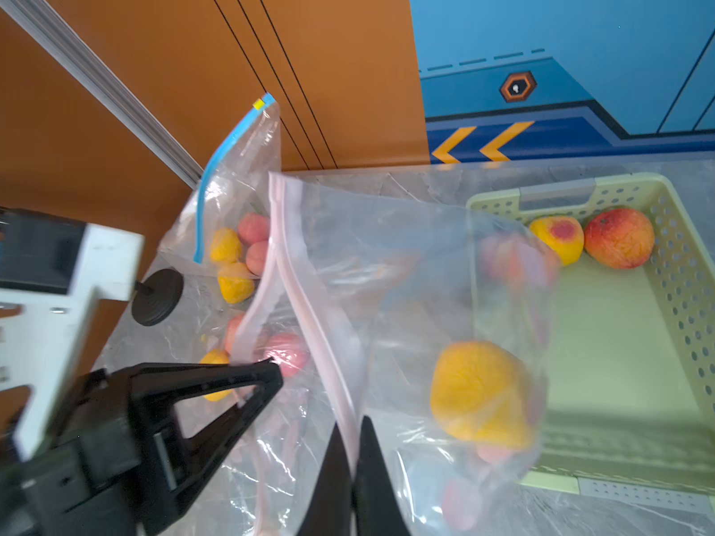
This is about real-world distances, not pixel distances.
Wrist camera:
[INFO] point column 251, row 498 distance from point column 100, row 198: 61.1cm
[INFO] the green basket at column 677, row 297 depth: 32.6cm
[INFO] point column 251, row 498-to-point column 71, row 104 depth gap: 16.4cm
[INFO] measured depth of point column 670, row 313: 33.5cm
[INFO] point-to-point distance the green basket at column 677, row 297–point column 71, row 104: 97.0cm
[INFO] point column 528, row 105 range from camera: 44.8cm
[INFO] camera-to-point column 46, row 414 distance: 12.3cm
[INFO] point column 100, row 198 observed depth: 61.3cm
